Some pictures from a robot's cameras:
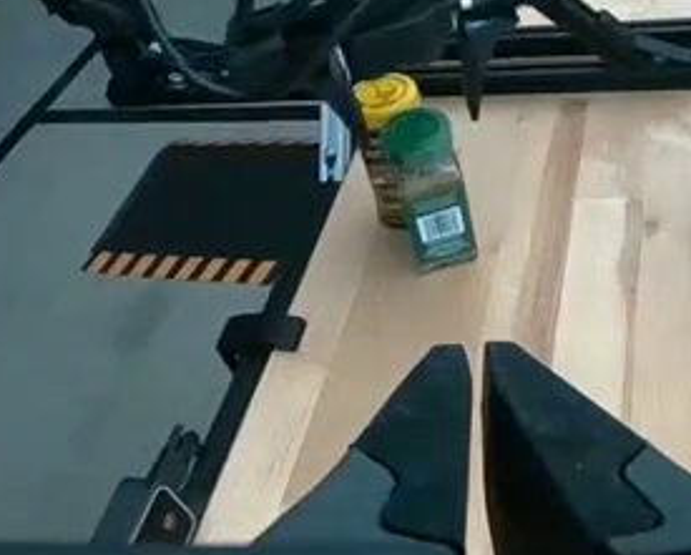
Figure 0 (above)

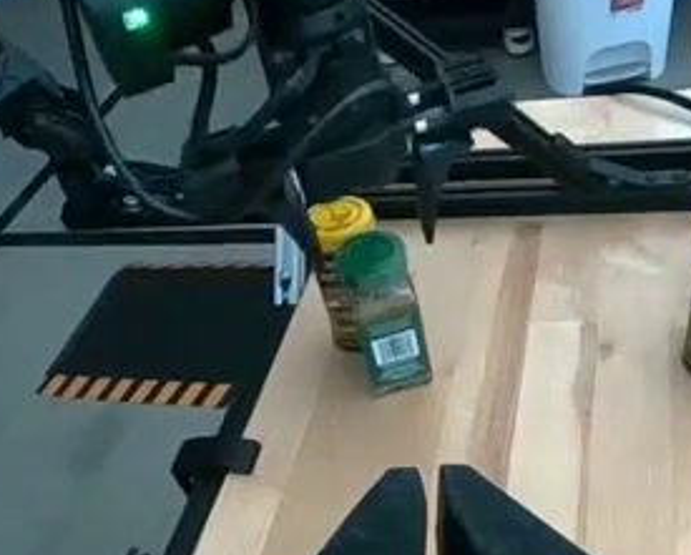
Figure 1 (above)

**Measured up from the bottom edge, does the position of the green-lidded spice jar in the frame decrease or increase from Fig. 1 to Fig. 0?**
increase

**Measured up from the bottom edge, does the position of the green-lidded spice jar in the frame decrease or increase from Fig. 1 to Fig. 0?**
increase

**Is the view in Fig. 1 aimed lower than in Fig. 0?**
no

